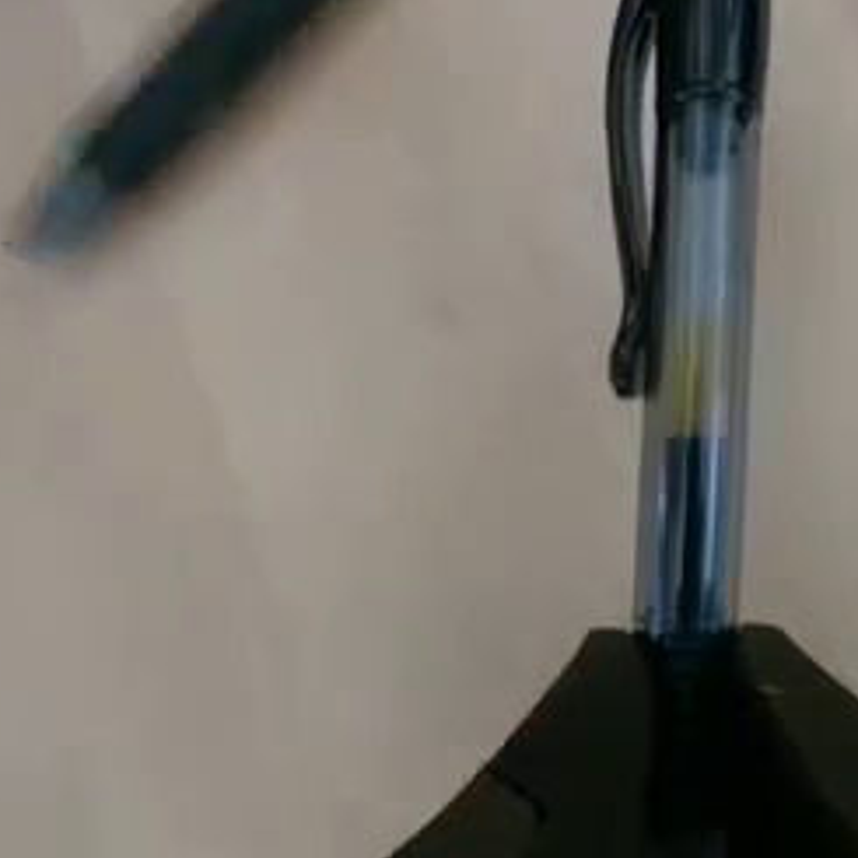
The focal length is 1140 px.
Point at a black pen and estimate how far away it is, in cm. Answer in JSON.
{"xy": [260, 12], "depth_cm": 15.1}
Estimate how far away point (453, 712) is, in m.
0.140
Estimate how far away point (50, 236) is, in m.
0.158
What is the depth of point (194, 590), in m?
0.149
